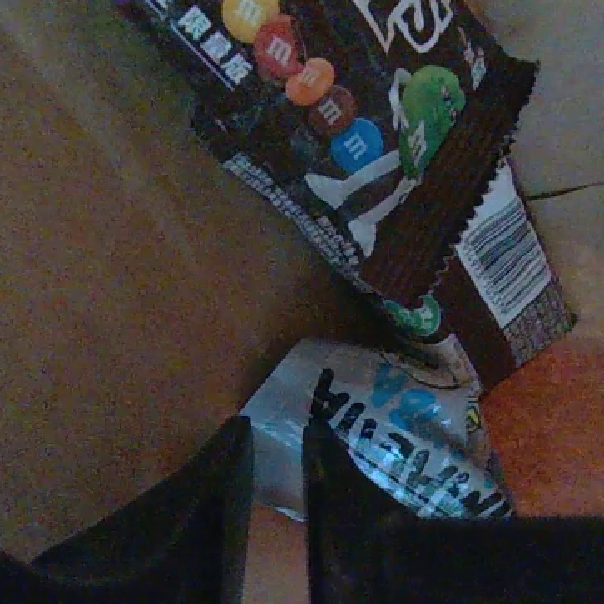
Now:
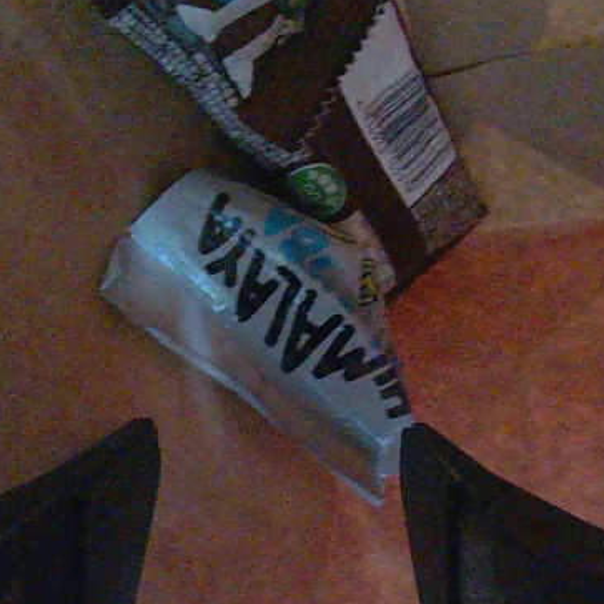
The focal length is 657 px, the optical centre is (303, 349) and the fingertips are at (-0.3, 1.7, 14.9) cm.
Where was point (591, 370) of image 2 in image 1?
out of view
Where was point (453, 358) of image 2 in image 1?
[539, 478]
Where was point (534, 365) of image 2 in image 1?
out of view
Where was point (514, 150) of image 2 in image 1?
out of view
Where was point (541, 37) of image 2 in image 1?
out of view
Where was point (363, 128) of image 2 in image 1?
[463, 258]
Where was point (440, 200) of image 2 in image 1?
[533, 319]
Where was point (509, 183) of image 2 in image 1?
[599, 294]
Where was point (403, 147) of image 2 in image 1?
[500, 272]
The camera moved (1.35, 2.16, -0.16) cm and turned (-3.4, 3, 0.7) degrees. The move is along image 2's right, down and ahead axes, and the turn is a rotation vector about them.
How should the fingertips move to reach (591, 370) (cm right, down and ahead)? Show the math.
Same point in image 1: out of view, so can't triangulate
Depth by eye ≈ 17.6 cm
Right of the camera = (x - centre x) · depth / focal length = (591 - 303) · 17.6 / 657 = 7.7 cm
Down from the camera = (y - centre y) · depth / focal length = (370 - 349) · 17.6 / 657 = 0.6 cm
Offset = (right, down, depth) - fingertips = (7.7, 0.6, 17.6) - (-0.3, 1.7, 14.9) = (8.0, -1.1, 2.7) cm
Between the fingers? no
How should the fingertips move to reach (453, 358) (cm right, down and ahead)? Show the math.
Same point in image 1: (539, 478)
Lens distortion: small
Corrected for the turn = (539, 478) rotated by (3.4, -3, -0.7) degrees = (500, 433)
Shift in y = 433 - 358 = 75 px
Pixels from centre = 433 - 349 = 84 px
Depth = (focal length · move down - pixels from centre · move ahead) / shift = (657 · 2.16 - 84 · (-0.16)) / 75 = (1419.12 - (-13.44)) / 75 = 1432.56 / 75 = 19.1 cm
Right of the camera = (x - centre x) · depth / focal length = (453 - 303) · 19.1 / 657 = 4.4 cm
Down from the camera = (y - centre y) · depth / focal length = (358 - 349) · 19.1 / 657 = 0.3 cm
Offset = (right, down, depth) - fingertips = (4.4, 0.3, 19.1) - (-0.3, 1.7, 14.9) = (4.7, -1.4, 4.2) cm
Between the fingers? no
